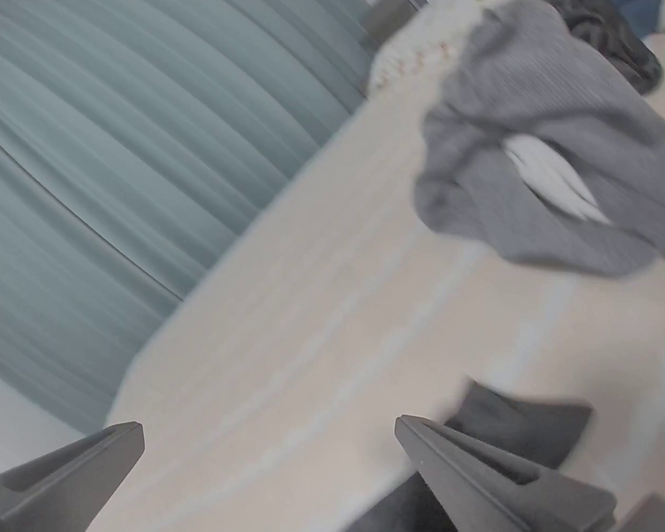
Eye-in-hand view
3D distance between pixel (x=390, y=244) and pixel (x=171, y=56) ... 1.264 m
3D distance between pixel (x=88, y=392) and pixel (x=491, y=230) ... 2.198 m
3D distance between pixel (x=428, y=363) and pixel (x=211, y=416) ... 0.272 m
less depth (pixel (x=428, y=363) vs pixel (x=390, y=244)) ... Pixel (x=428, y=363)
